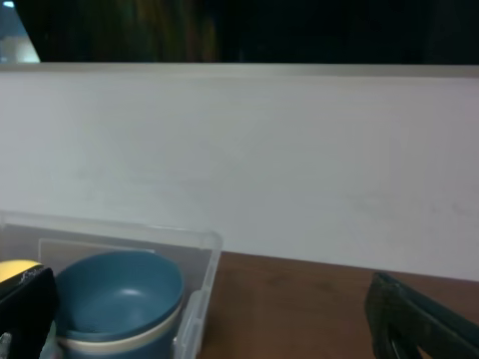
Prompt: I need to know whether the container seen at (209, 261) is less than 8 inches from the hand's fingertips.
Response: No

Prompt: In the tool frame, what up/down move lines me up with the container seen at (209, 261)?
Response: 7.6 inches down

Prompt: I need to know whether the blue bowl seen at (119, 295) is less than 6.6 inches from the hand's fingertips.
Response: No

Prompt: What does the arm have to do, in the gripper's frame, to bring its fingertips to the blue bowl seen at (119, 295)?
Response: 4.9 inches left; 10.5 inches down; 10.6 inches forward

